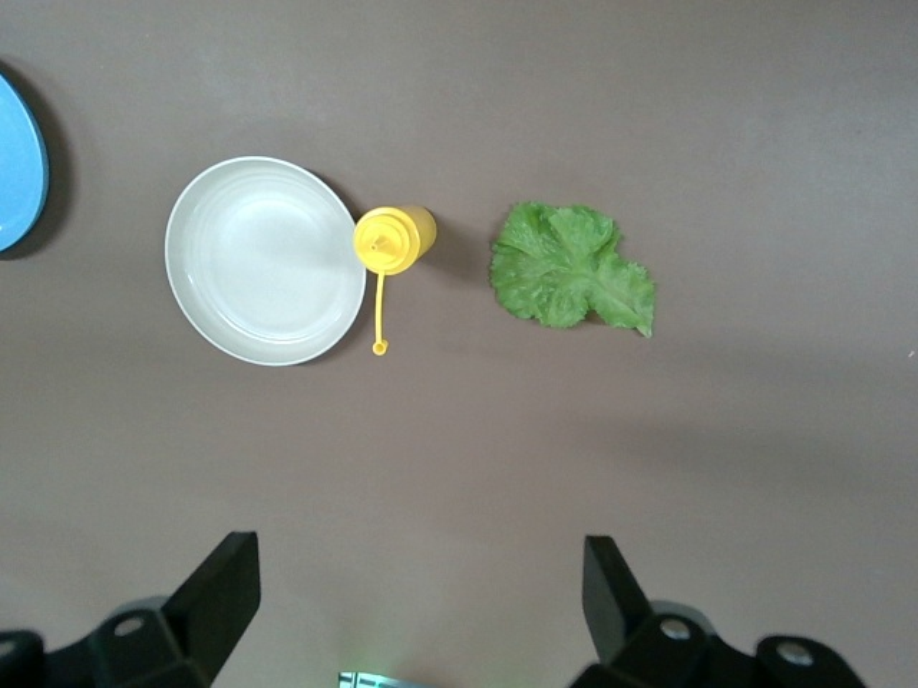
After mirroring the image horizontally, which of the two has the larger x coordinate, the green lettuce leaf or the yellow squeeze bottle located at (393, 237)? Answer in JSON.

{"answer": "the yellow squeeze bottle"}

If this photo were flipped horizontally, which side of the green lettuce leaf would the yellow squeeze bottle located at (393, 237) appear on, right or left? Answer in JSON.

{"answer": "right"}

